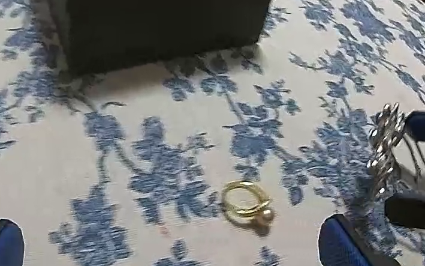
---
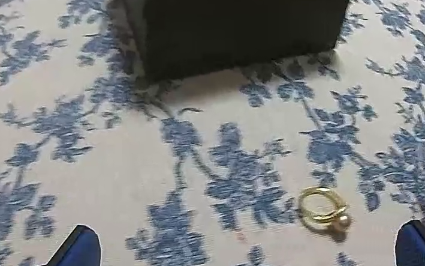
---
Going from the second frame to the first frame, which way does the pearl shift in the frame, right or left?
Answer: left
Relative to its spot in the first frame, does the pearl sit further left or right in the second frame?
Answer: right
